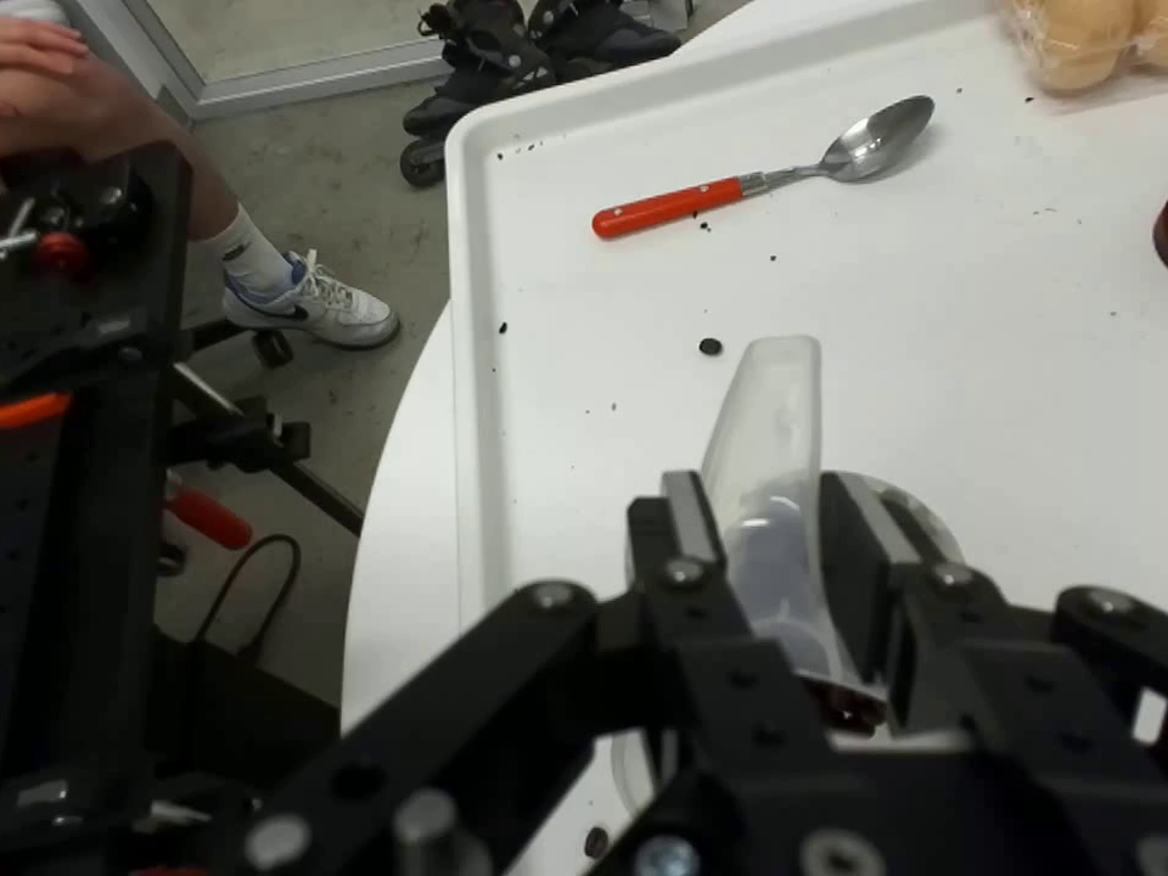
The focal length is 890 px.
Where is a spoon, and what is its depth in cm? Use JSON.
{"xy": [757, 183], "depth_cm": 49.9}
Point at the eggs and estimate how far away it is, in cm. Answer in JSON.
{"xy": [1082, 43], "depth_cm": 45.8}
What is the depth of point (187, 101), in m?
1.947
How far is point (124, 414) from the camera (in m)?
0.422
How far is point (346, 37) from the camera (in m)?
1.939
